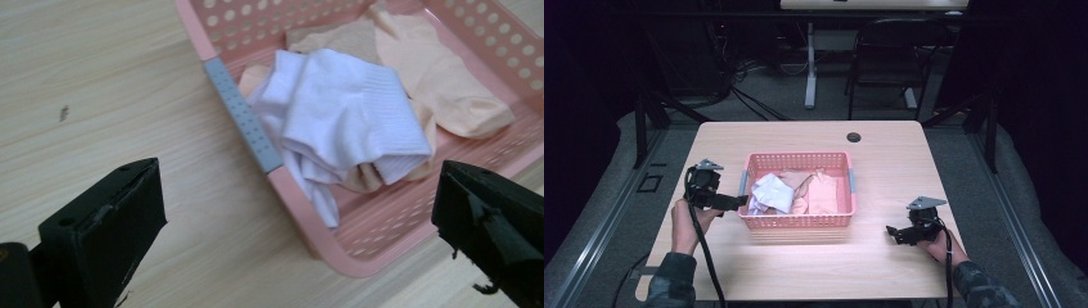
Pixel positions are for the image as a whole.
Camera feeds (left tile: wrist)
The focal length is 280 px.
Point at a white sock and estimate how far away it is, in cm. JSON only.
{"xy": [347, 111], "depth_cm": 19.1}
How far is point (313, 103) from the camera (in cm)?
19.2
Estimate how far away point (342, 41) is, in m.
0.255
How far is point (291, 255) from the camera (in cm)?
20.7
